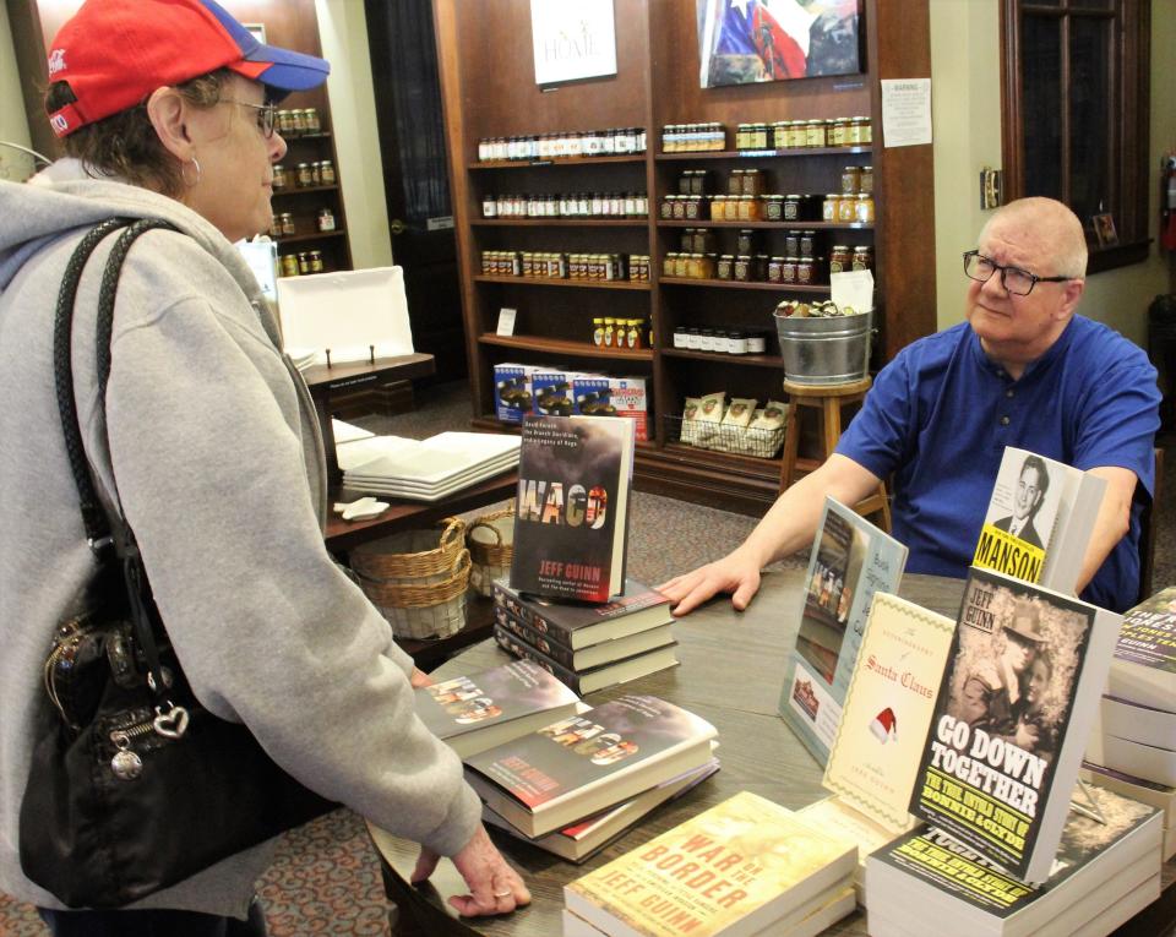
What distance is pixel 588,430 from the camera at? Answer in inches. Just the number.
76.8

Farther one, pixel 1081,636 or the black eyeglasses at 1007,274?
black eyeglasses at 1007,274

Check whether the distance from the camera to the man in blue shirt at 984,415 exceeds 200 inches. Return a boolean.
False

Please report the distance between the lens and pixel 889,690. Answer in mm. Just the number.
1630

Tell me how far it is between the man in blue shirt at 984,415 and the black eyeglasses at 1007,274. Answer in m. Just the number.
0.191

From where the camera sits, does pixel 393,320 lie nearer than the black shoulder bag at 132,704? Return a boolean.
False

